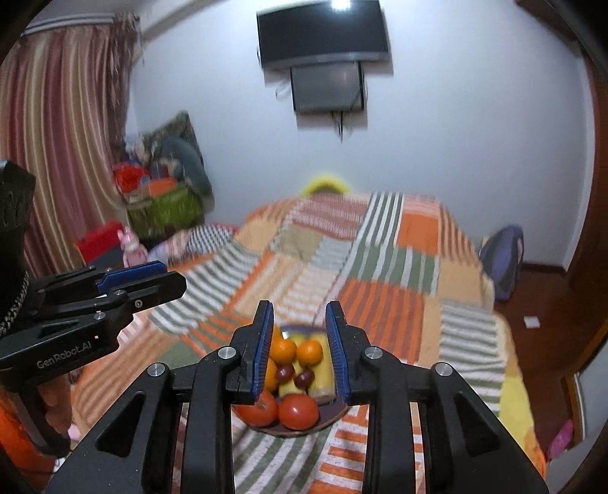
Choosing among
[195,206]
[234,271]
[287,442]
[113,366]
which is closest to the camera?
[287,442]

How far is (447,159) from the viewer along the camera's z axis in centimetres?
107.6

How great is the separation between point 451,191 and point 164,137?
1952 mm

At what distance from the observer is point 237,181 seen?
157.4cm

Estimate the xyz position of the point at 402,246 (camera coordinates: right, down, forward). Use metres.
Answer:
(0.255, -0.012, 0.533)

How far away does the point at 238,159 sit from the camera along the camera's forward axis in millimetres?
1482

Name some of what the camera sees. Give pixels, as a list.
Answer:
- backpack [501, 254]
- curtain [61, 133]

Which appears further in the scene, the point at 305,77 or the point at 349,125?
the point at 349,125

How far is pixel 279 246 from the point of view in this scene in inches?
22.84

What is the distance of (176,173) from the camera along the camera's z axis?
1.43 metres

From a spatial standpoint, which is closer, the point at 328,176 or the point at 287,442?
the point at 287,442

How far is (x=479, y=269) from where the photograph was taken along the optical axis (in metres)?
0.45

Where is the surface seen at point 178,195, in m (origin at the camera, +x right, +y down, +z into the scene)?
(-0.837, -0.396, 1.471)

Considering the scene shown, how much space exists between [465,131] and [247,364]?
1491mm

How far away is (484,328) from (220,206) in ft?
5.79

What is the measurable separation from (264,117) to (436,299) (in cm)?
136.7

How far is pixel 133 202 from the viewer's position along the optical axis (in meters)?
1.36

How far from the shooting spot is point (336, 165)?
1.33 metres
